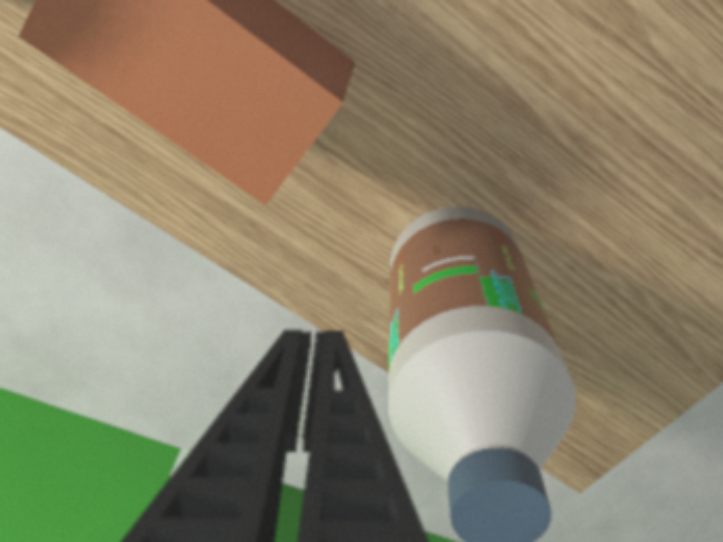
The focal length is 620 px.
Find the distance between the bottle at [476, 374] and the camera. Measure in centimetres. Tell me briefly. Looks like 21.1 cm.
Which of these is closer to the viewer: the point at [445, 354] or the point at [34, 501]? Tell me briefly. The point at [445, 354] is closer.
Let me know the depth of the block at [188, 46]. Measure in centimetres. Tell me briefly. It's roughly 20.7 cm from the lens.
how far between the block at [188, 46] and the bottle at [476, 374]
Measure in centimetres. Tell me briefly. Best guess: 14.7 cm.
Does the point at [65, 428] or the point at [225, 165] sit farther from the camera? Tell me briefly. The point at [65, 428] is further.
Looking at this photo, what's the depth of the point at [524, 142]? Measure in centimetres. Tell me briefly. Somewhere near 29.5 cm.
